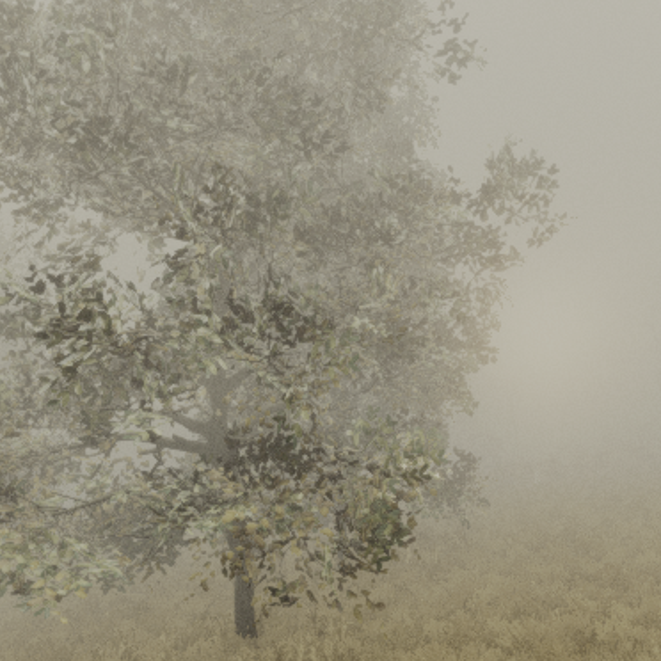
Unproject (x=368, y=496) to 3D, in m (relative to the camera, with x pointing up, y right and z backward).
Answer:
(-2.29, 0.59, -8.25)

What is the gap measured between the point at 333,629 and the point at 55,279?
7163 mm

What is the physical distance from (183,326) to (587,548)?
43.6ft

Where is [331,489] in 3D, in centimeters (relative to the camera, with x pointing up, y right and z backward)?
(-234, 8, -889)

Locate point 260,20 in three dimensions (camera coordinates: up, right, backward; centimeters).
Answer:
(678, -148, -1201)

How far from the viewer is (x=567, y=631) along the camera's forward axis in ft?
29.3

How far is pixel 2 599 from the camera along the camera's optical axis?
19727mm

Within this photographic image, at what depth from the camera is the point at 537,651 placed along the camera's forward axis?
7.74 metres

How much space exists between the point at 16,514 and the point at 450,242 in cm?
992

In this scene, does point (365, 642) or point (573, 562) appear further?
point (573, 562)

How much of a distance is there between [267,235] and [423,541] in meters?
12.5

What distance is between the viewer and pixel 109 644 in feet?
38.4

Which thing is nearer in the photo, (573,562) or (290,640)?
(290,640)

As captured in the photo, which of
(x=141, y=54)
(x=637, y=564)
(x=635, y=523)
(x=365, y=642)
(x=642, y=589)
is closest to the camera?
(x=141, y=54)

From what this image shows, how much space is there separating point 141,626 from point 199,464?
20.1ft

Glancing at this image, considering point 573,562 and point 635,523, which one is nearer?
point 573,562

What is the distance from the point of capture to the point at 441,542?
1737 centimetres

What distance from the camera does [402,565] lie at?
15884mm

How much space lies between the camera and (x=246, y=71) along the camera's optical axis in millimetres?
8162

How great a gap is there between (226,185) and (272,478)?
4.56 metres

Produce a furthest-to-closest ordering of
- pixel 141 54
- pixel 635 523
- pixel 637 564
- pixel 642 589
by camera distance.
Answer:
pixel 635 523, pixel 637 564, pixel 642 589, pixel 141 54

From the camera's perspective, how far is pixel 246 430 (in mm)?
9253

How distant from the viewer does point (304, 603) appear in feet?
48.2
